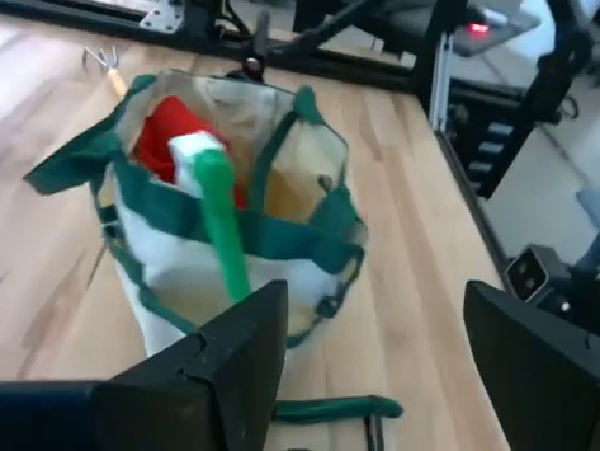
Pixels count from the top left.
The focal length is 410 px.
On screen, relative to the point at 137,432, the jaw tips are higher.
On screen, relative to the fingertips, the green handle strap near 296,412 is lower.
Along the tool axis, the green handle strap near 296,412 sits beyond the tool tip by 11cm.
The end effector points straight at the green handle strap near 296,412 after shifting 4cm to the left and 14cm down.
